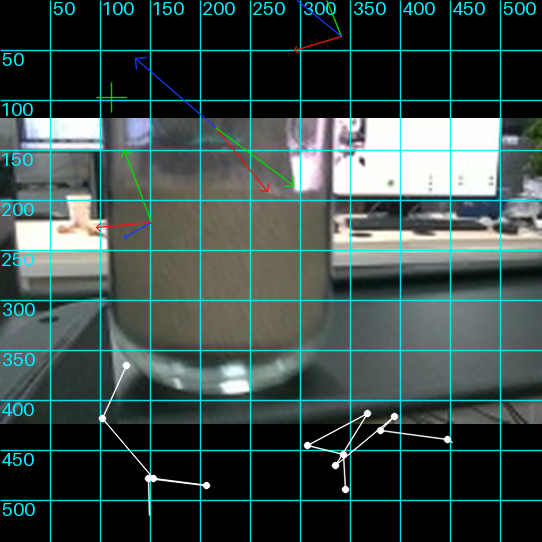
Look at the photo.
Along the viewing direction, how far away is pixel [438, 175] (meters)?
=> 1.83 metres
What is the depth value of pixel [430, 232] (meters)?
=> 1.61 metres
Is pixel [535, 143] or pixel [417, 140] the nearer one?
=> pixel [417, 140]
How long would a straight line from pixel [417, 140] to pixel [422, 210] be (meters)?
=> 0.22 metres
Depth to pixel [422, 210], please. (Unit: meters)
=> 1.88 metres
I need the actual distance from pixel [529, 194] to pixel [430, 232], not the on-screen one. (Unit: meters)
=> 0.37 metres
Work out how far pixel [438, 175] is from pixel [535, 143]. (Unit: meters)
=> 2.29 metres
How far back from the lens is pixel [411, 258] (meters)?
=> 1.45 metres
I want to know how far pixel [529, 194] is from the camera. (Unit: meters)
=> 1.72 metres
